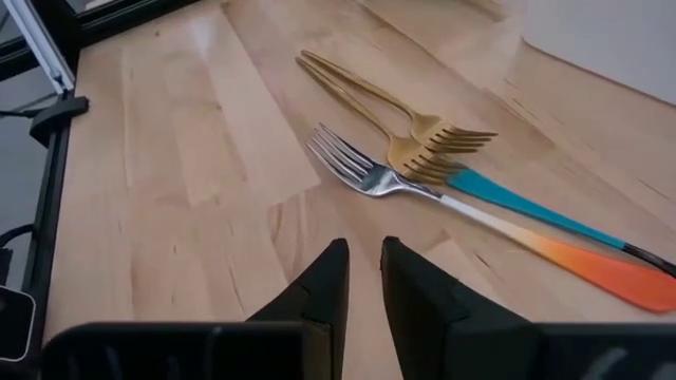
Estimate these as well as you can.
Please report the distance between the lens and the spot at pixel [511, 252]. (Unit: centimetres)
17.8 cm
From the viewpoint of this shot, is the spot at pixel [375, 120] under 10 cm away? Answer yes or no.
No
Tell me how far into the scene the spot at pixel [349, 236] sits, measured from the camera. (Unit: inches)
8.0 in
